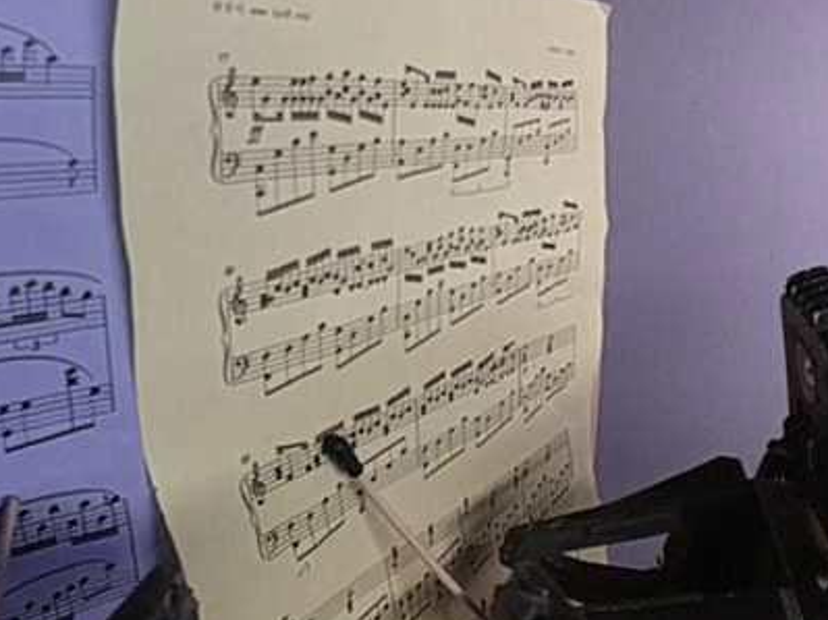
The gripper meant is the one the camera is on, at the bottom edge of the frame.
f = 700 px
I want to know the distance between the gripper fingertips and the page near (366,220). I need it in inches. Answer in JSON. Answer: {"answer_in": 4.3}
